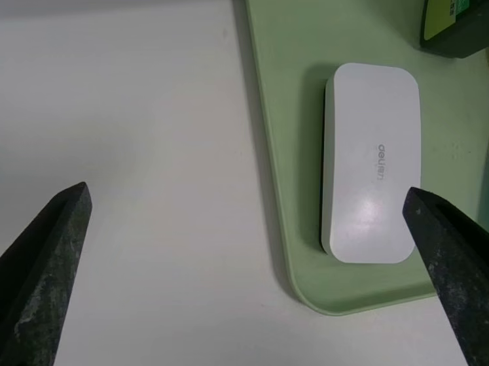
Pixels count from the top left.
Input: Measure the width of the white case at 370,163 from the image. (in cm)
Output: around 6.3 cm
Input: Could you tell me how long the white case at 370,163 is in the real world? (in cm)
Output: around 12.9 cm
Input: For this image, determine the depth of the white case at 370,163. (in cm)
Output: around 26.4 cm
